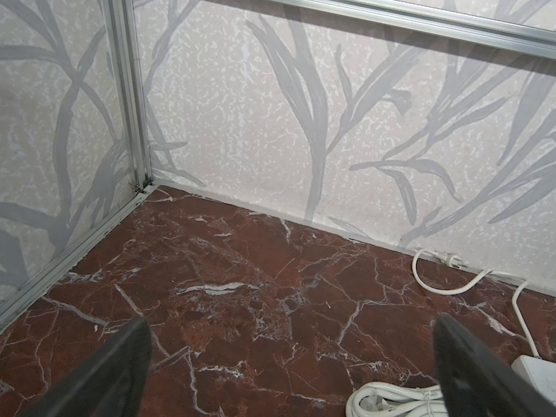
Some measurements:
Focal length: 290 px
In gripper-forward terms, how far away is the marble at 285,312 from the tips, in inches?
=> 9.4
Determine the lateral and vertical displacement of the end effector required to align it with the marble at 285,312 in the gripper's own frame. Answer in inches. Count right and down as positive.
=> (-0.2, 11.4)
